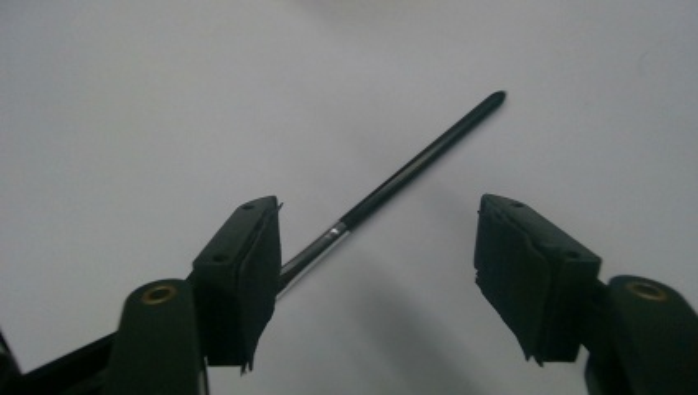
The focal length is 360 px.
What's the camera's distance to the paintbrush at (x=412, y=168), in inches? Close to 6.6 in.
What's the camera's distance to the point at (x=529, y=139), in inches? Close to 6.7 in.
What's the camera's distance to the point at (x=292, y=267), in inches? Close to 6.0 in.
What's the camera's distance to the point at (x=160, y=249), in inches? Close to 6.3 in.
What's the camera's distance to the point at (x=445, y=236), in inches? Close to 6.0 in.
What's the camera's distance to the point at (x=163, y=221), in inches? Close to 6.5 in.
